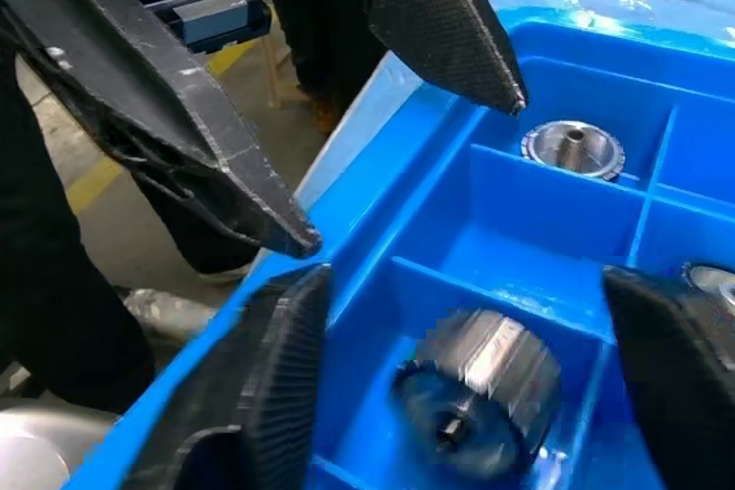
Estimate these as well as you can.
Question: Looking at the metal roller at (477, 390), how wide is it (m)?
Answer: That'd be about 0.035 metres.

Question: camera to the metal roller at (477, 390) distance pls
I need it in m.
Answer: The depth is 0.109 metres.

